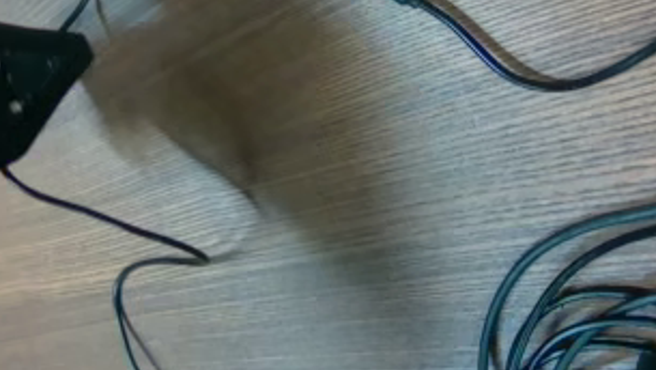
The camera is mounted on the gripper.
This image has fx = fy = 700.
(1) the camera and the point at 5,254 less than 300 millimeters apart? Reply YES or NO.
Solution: NO
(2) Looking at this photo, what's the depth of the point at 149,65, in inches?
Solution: 13.6 inches
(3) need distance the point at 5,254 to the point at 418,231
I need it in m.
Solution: 0.320 meters
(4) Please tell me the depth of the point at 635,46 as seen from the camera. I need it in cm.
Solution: 22.1 centimeters
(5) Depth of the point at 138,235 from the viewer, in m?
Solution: 0.386 meters
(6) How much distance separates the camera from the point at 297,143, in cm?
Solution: 30.7 centimeters
